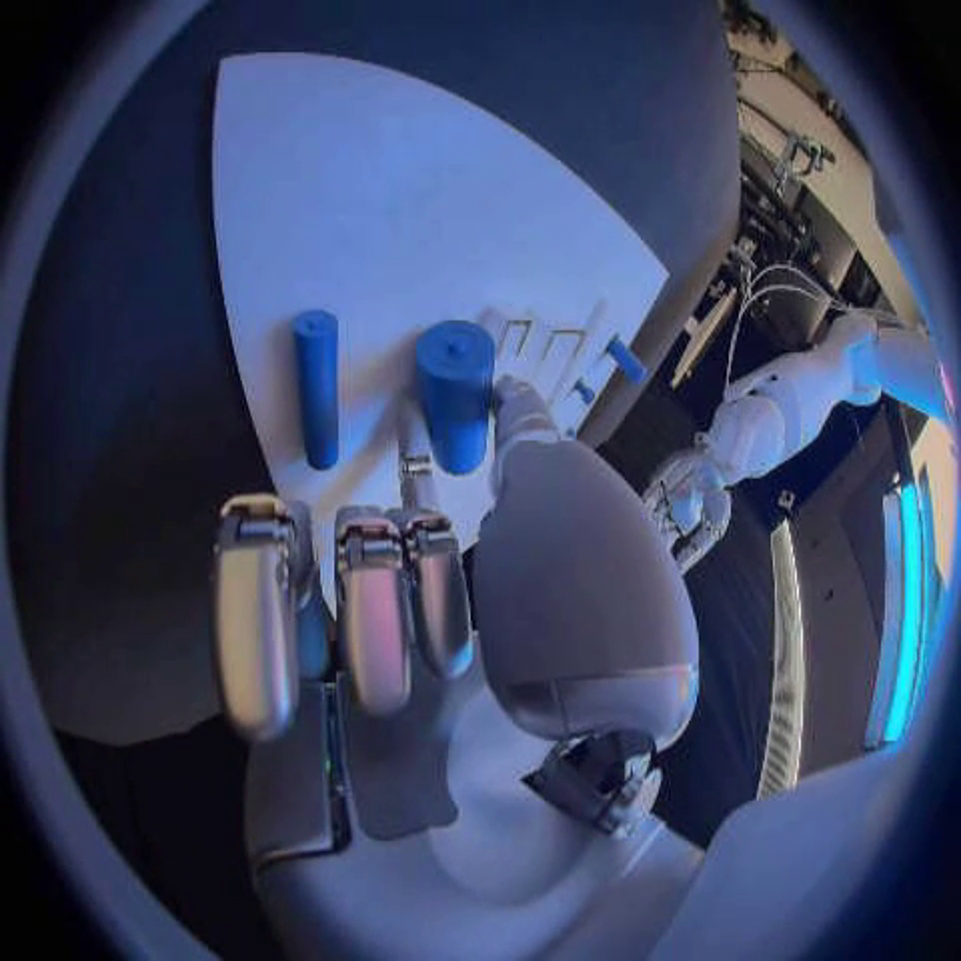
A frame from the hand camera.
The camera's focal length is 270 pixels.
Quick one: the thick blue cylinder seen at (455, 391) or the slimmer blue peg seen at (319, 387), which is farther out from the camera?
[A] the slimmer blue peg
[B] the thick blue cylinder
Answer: [B]
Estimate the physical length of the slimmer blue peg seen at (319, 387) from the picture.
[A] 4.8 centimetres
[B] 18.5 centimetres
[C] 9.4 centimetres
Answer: [A]
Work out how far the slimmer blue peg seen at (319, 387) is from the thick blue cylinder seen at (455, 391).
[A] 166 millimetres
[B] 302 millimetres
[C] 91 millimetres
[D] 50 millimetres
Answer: [D]
